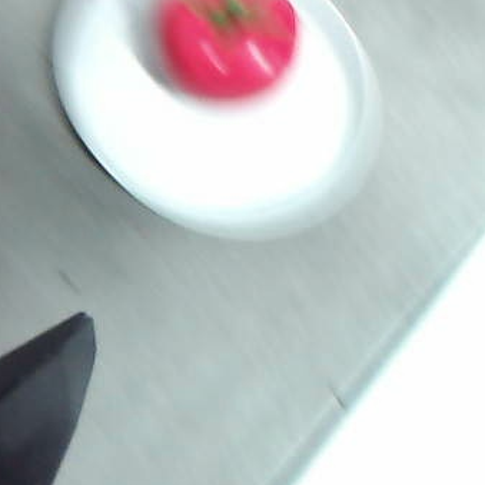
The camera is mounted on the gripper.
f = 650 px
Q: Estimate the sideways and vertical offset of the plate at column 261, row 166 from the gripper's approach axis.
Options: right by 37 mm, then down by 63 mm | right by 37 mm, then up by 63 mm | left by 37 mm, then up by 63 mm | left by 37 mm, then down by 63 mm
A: left by 37 mm, then down by 63 mm
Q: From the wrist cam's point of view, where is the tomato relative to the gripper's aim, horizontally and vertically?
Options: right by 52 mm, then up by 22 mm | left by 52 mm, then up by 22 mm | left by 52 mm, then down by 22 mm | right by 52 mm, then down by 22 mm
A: left by 52 mm, then up by 22 mm
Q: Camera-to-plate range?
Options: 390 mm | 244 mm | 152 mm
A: 390 mm
